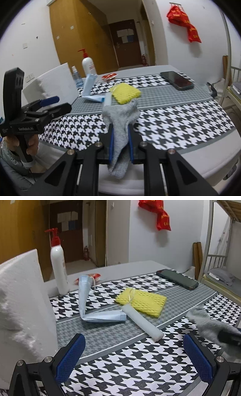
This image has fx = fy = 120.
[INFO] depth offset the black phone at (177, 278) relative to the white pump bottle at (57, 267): 0.103 metres
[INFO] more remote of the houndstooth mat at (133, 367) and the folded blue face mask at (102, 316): the folded blue face mask
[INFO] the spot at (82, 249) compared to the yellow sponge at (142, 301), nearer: the yellow sponge at (142, 301)
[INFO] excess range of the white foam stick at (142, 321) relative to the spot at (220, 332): 0.101 metres
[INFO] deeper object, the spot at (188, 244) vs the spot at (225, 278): the spot at (188, 244)
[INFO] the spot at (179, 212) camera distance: 1.279 metres
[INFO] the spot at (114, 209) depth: 1.371 metres
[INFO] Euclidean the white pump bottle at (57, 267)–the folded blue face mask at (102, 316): 0.193 metres
